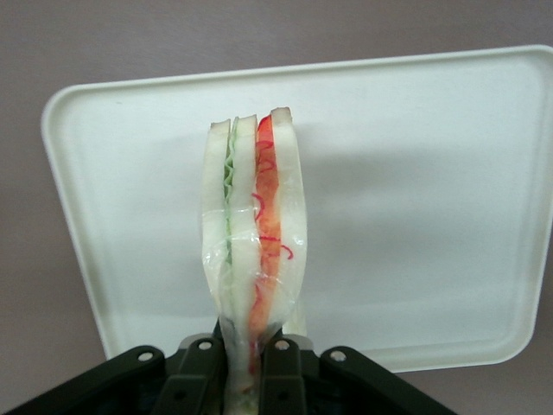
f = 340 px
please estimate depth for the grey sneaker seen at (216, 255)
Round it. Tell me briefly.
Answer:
The camera can't see the grey sneaker from here.
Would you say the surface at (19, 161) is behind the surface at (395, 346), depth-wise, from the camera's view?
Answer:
no
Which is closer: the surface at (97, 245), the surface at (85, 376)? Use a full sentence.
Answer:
Of the surface at (97, 245) and the surface at (85, 376), the lower depth value goes to the surface at (85, 376).
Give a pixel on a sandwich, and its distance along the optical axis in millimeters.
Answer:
(252, 234), 148mm
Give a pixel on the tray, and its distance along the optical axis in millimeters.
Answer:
(415, 200), 268mm
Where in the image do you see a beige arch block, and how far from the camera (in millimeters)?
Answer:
No beige arch block in view, so I can't say.
